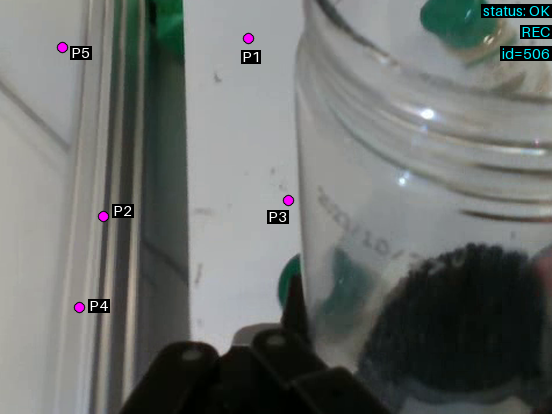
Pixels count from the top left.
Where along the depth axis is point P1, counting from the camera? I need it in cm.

It's about 61.2 cm away.

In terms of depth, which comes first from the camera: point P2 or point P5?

Point P2 is nearer the lens.

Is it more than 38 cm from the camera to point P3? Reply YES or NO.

YES

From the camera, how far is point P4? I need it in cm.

64.0 cm or so.

